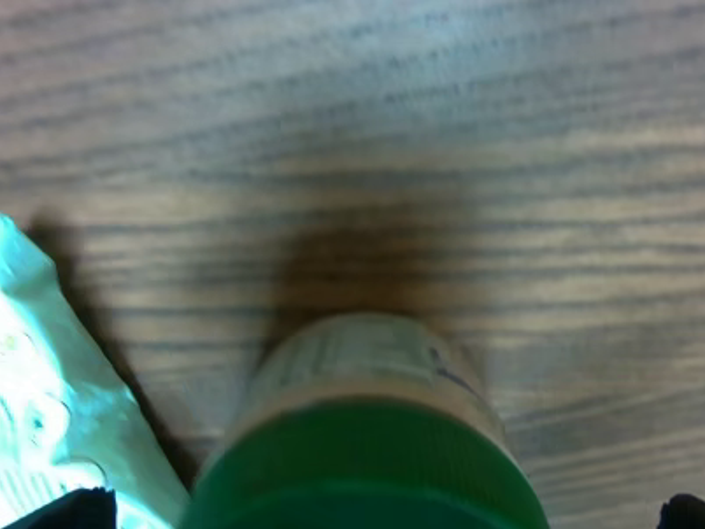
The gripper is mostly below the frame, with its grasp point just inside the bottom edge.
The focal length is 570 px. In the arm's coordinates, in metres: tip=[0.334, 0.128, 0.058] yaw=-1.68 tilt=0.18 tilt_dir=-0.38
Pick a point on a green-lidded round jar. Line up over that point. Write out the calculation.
Green-lidded round jar: at (363, 526)
Spot straight below the gripper: (377, 379)
Offset right in the picture ~ -0.004 m
Offset up in the picture ~ 0.017 m, ignoring height (the point only appears below the landing spot because of the viewpoint)
Picture right, in the arm's axes = (cos(yaw), sin(yaw)) = (cos(-1.68), sin(-1.68)) = (-0.109, -0.994)
Picture up, in the arm's axes = (-sin(yaw), cos(yaw)) = (0.994, -0.109)
Move = offset right * picture right + offset up * picture up = -0.004 * (-0.109, -0.994) + 0.017 * (0.994, -0.109) = (0.017, 0.002) m
Target = tip + move = (0.334, 0.128) + (0.017, 0.002) = (0.351, 0.130) m
Length of the move = sqrt(0.017**2 + 0.002**2) = 0.017 m
Lined up to begin with (within 0.02 m)? 0.017 < 0.02, so yes
